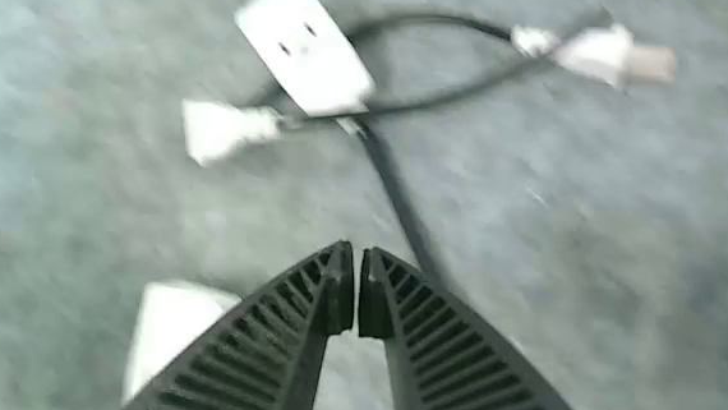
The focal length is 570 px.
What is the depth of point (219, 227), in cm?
22.8
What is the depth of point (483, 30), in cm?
22.7
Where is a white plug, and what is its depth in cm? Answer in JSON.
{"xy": [285, 23], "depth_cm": 21.4}
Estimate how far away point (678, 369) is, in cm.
17.9
